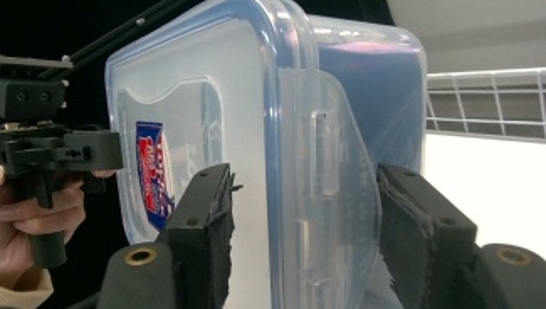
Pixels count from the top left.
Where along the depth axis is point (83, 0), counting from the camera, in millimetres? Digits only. 1085
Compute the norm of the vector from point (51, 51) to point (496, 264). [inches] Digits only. 49.2
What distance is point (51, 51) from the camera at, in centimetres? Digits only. 106.2
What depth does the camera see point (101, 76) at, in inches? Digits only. 44.0
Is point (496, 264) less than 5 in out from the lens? Yes
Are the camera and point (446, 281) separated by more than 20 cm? No
